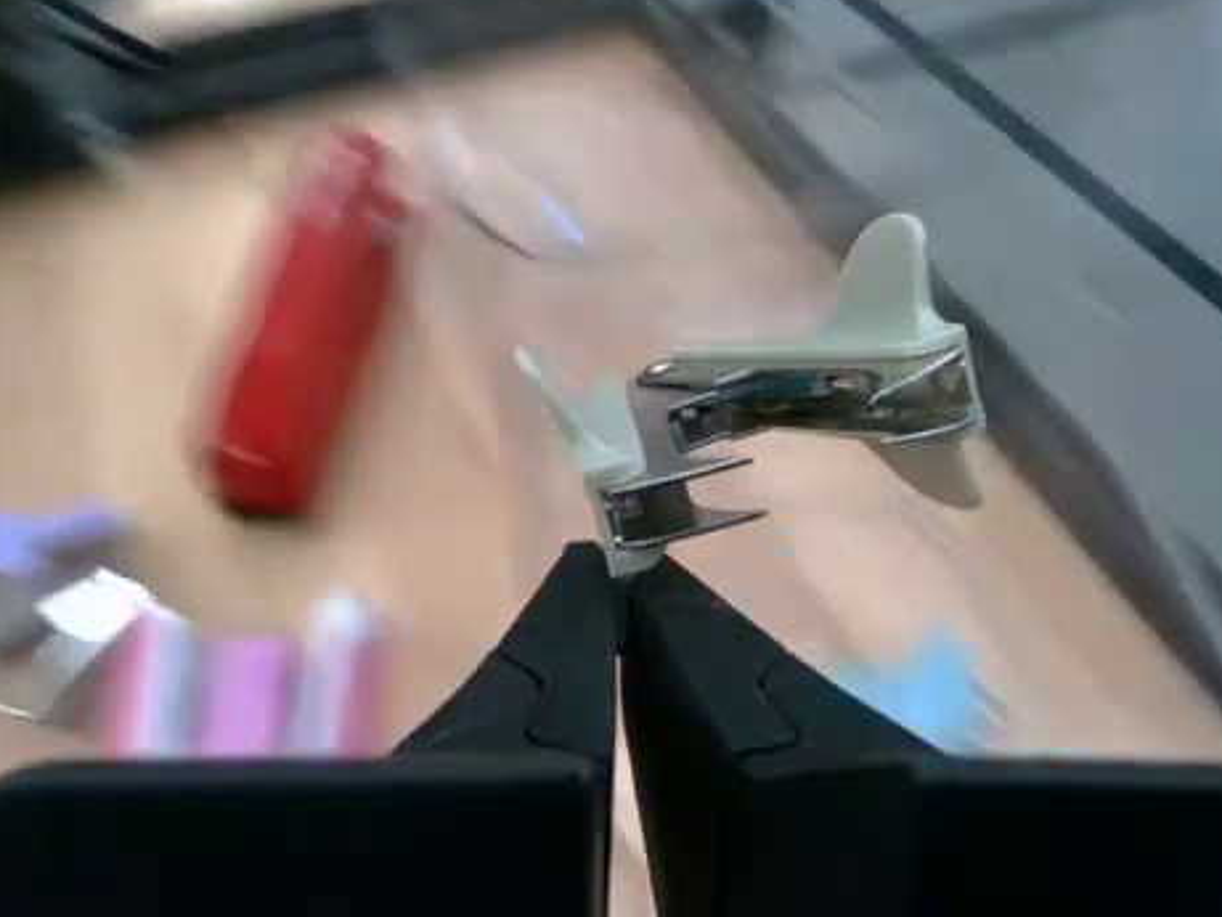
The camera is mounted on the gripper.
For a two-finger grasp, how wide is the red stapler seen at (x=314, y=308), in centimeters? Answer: 5.0 cm or so.
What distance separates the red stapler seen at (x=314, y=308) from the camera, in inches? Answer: Depth: 12.6 in.
